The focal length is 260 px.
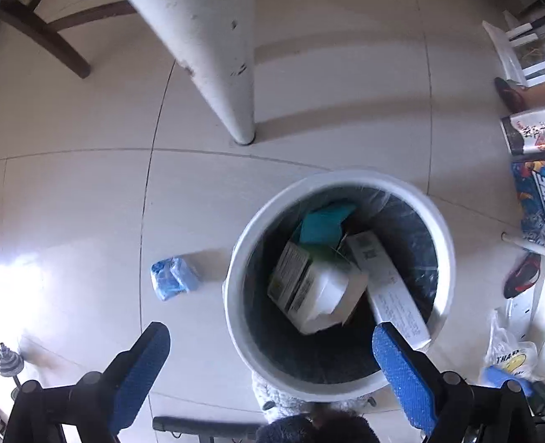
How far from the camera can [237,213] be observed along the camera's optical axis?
1.573ft

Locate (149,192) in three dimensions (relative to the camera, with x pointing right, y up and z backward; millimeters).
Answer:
(-246, 64, -471)

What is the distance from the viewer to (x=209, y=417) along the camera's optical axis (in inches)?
19.87

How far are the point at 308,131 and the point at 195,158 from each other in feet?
0.73

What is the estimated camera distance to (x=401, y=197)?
0.23 metres

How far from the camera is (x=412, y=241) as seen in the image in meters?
0.28

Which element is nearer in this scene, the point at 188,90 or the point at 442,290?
the point at 442,290

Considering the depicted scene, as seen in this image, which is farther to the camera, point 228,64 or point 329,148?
point 329,148

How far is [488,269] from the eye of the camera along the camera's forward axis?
50.7 cm

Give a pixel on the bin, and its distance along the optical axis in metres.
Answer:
(238, 259), 0.219 metres

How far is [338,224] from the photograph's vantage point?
32.2 cm

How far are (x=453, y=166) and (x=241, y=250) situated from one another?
554mm

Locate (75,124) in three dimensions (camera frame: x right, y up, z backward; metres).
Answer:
(-0.473, 0.255, -0.453)

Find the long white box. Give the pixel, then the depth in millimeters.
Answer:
(388, 286), 270 millimeters

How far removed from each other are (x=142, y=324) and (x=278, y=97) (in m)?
0.56

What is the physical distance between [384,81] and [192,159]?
44.7 centimetres

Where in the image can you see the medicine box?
(311,286)

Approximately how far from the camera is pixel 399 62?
1.540 ft

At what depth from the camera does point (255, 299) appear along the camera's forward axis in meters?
0.27
